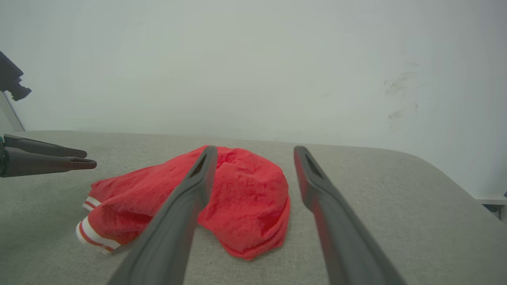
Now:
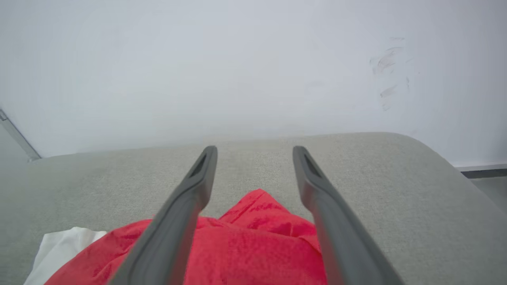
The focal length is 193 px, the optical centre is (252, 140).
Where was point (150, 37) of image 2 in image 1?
[174, 24]
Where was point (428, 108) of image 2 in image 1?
[431, 135]
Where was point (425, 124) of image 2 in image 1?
[427, 150]
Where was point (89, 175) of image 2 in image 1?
[87, 151]
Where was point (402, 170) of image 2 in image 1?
[418, 185]
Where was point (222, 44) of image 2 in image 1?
[245, 42]
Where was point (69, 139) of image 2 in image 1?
[63, 116]
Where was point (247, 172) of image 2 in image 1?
hidden
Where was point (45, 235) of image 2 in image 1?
[31, 207]
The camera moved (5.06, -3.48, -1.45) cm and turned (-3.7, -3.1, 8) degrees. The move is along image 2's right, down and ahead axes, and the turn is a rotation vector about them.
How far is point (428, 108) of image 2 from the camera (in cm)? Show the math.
Match in image 1: (431, 135)
Lens distortion: too large to triangulate
Estimated depth: about 55.2 cm
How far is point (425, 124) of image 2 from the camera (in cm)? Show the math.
Match in image 1: (427, 150)
Lens distortion: too large to triangulate
Estimated depth: about 57.8 cm
